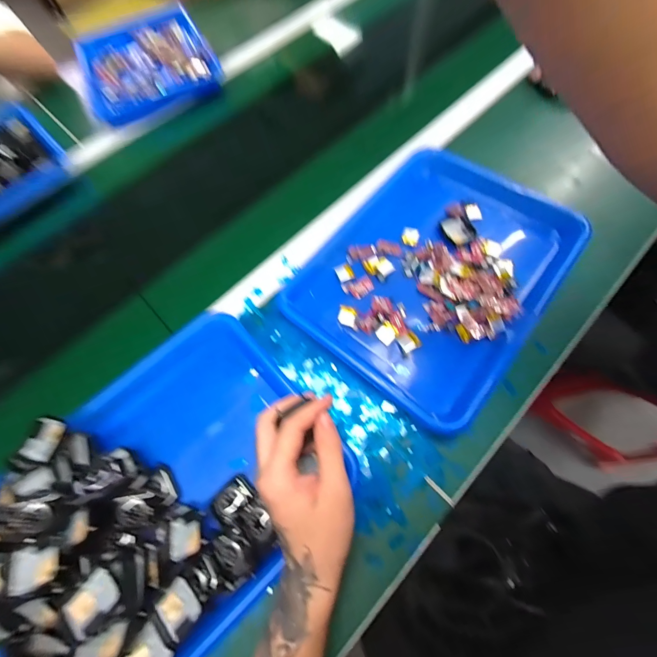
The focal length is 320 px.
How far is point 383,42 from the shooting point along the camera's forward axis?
0.964 meters

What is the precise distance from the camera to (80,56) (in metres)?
0.605

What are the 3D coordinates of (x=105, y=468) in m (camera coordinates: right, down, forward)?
(-0.211, 0.131, 0.295)

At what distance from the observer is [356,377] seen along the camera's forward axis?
36.2cm

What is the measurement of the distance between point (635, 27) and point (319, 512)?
0.328 m

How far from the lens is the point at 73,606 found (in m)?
0.257

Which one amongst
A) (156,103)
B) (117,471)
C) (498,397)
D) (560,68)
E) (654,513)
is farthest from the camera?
(156,103)

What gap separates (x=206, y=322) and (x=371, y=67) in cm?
112.7

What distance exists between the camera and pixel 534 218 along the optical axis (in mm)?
418

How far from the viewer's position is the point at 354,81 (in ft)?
3.461

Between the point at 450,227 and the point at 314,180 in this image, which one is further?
the point at 314,180

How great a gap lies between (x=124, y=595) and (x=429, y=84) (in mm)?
1371

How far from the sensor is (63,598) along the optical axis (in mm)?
258

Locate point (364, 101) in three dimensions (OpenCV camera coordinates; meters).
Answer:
(0.127, -0.816, 1.100)

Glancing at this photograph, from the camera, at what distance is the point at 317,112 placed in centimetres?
112.4

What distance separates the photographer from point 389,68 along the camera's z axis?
1018 millimetres

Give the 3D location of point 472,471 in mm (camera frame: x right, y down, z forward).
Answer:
(140, 140, 328)

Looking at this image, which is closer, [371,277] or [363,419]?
[363,419]

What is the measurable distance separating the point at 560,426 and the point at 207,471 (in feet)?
3.009

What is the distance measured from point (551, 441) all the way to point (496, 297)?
2.383 ft

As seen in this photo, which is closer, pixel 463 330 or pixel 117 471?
pixel 117 471

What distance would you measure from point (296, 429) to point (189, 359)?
180 millimetres

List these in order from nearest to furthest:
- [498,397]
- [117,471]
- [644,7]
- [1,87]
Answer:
1. [644,7]
2. [117,471]
3. [498,397]
4. [1,87]
